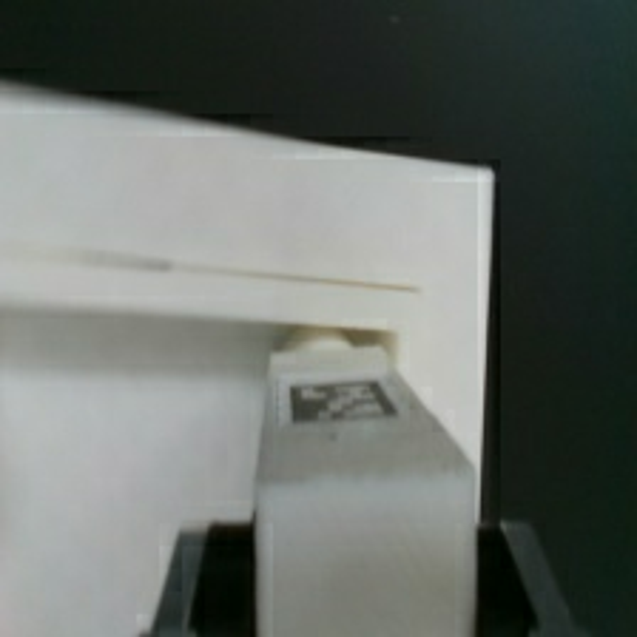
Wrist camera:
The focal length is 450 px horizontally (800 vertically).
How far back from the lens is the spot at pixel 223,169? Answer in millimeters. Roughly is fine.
around 117 millimeters
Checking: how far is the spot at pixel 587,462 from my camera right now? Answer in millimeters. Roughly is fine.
around 171 millimeters
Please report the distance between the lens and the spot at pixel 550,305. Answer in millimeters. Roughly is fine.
around 165 millimeters
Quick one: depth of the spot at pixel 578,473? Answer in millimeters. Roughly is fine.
around 171 millimeters
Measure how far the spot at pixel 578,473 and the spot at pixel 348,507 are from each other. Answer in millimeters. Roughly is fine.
around 143 millimeters
